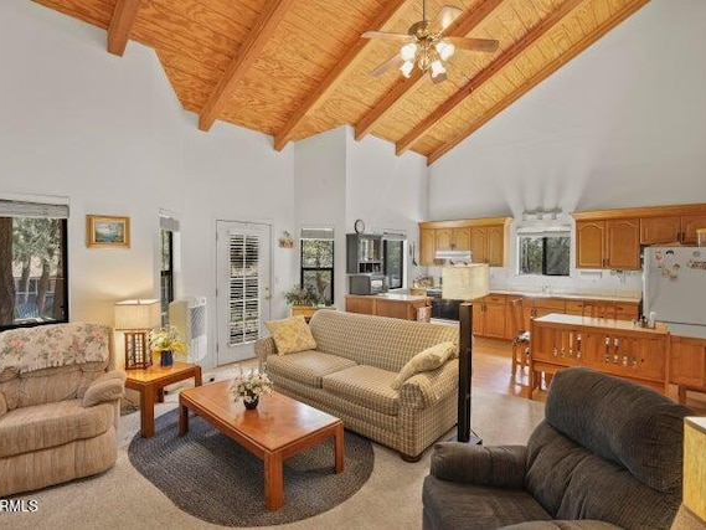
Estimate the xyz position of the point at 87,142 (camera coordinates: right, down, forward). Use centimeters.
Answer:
(-261, -121, 361)

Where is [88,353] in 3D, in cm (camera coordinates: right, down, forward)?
(-226, 75, 315)

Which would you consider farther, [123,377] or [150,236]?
[150,236]

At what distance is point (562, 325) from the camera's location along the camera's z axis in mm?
4076

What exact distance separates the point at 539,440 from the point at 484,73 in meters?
5.69

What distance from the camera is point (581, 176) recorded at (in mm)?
6478

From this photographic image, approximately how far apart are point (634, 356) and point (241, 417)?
147 inches

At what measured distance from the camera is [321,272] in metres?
6.52

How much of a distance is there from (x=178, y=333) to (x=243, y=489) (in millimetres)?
2012

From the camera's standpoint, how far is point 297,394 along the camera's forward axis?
3809 millimetres

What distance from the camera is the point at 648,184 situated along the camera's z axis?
593 centimetres

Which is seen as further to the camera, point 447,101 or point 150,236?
point 447,101

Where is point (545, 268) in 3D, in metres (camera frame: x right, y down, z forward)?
(3.50, 0.07, 6.95)

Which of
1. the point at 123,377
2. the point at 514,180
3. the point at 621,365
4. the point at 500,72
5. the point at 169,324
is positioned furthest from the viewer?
the point at 514,180

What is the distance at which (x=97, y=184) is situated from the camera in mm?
3699

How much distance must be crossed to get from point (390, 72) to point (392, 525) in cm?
538

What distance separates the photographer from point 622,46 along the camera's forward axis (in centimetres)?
598

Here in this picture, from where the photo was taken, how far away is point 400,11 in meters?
4.06

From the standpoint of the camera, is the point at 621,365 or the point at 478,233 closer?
the point at 621,365

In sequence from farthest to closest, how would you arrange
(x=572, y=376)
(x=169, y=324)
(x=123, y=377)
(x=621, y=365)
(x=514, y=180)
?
(x=514, y=180)
(x=169, y=324)
(x=621, y=365)
(x=123, y=377)
(x=572, y=376)

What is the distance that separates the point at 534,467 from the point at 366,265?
15.9ft

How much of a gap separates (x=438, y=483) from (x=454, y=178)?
695cm

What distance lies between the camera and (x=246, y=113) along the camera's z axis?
5.46 metres
